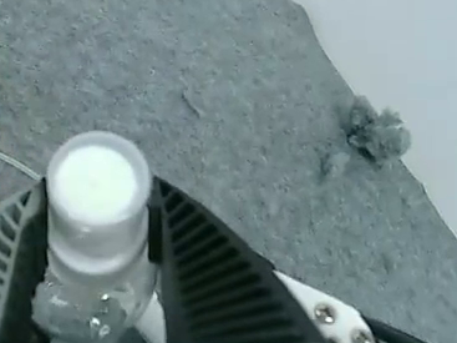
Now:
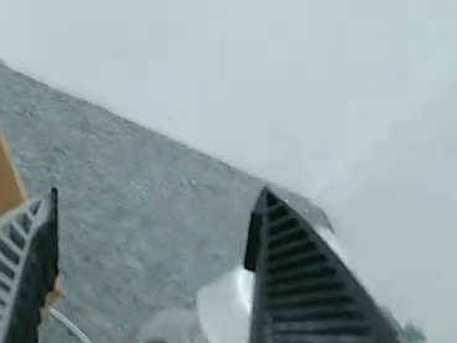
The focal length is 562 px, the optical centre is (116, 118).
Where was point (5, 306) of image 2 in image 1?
on the gripper
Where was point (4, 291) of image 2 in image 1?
on the gripper
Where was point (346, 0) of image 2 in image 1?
out of view
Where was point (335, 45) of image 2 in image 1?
out of view
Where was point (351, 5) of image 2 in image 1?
out of view
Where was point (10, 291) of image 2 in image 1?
on the gripper
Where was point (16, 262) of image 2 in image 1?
on the gripper
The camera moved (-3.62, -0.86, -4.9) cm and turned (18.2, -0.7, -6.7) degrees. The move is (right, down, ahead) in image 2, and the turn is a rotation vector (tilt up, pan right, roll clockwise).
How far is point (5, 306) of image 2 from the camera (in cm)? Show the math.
In image 1: it moves with the camera, so can't triangulate
Depth ≈ 8.9 cm
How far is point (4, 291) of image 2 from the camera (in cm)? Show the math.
In image 1: it moves with the camera, so can't triangulate
Depth ≈ 9.2 cm
